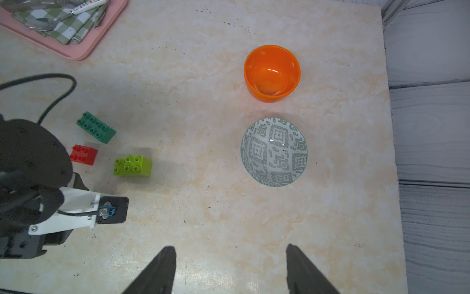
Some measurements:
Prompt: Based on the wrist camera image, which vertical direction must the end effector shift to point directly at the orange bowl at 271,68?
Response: up

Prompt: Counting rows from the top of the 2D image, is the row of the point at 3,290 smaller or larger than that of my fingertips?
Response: larger

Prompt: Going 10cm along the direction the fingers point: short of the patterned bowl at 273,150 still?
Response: yes

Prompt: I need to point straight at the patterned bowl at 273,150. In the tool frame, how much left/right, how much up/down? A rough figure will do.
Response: 8cm to the right; 5cm down

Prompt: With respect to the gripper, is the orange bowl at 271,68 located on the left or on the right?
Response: right

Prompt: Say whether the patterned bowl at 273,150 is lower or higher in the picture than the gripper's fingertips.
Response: higher

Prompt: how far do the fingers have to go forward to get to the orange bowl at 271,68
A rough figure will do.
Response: ~32cm

